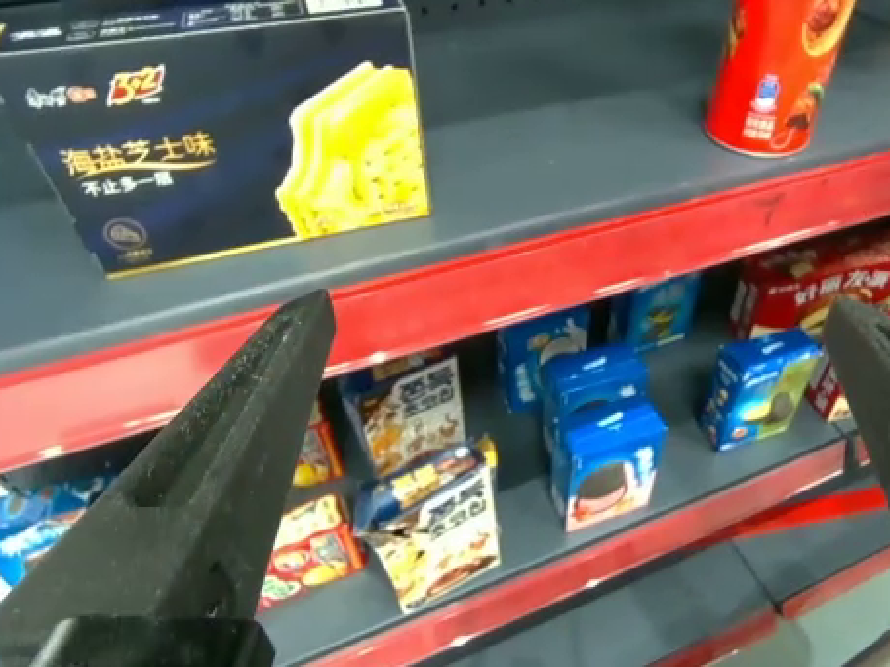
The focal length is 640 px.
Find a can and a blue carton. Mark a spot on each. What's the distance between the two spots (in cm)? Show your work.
Can: at (787, 24), depth ≈ 33.1 cm
Blue carton: at (766, 365), depth ≈ 64.5 cm
Difference across the image ≈ 21.3 cm
Depth difference = 64.5 − 33.1 = 31.4 cm
Distance = √(difference across the image² + depth difference²) = √(21.3² + 31.4²) = 37.9 cm
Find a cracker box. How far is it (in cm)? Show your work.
Position in the image: (213, 119)
Opposite edges: (35, 152), (417, 107)
Size in pixels = √((417 − 35)² + (152 − 107)²) = 385 px
Real size ≈ 15.4 cm
Distance from the camera = focal length × real size / size in pixels = 640 × 15.4 / 385 = 25.6 cm
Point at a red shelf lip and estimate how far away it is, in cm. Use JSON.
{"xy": [465, 295], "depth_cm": 31.6}
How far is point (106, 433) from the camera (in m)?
0.278
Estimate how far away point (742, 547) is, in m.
1.049
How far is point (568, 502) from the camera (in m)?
0.615
